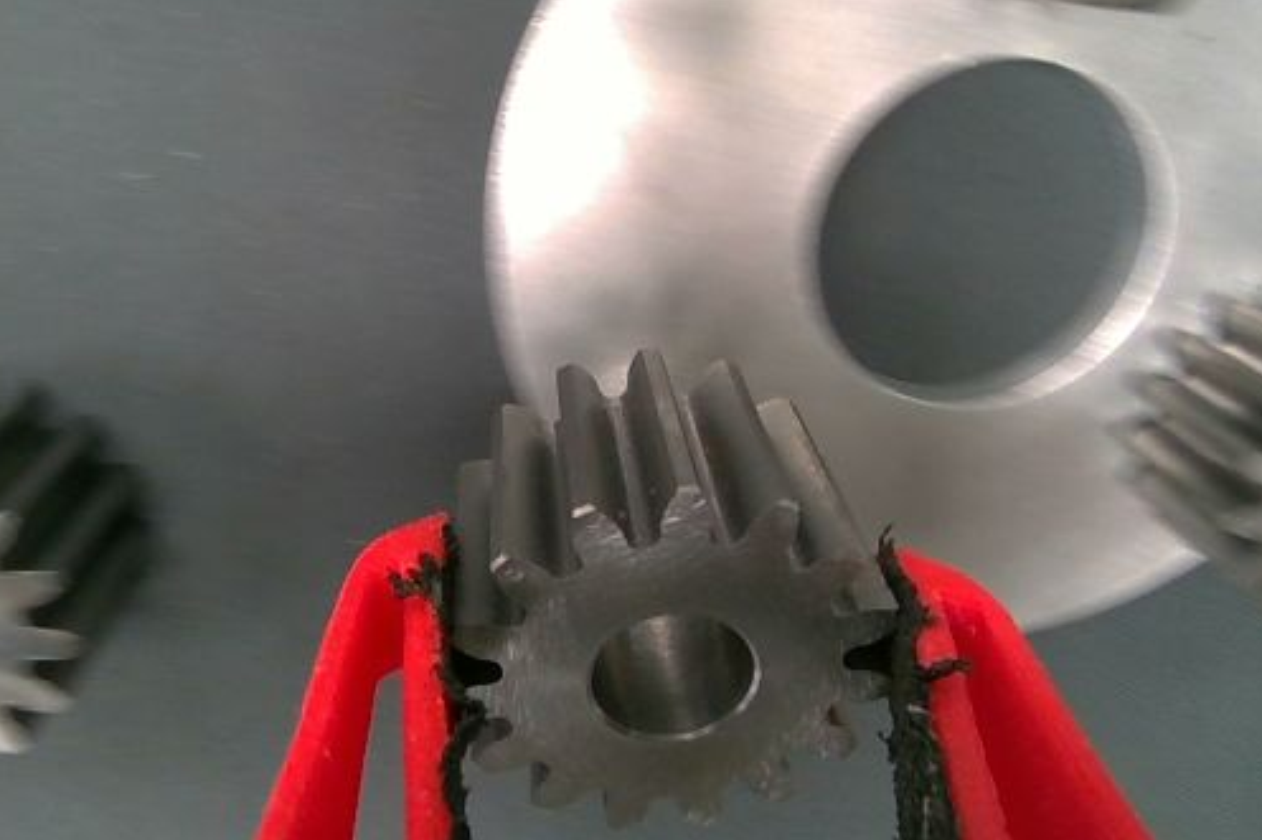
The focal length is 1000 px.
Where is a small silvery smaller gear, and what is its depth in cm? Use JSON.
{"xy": [1242, 442], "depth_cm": 13.2}
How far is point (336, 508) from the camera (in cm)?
16.1
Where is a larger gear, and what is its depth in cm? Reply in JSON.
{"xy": [674, 587], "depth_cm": 8.3}
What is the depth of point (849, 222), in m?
0.147
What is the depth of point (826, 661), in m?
0.087
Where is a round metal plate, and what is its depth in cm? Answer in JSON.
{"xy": [745, 8], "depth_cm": 13.0}
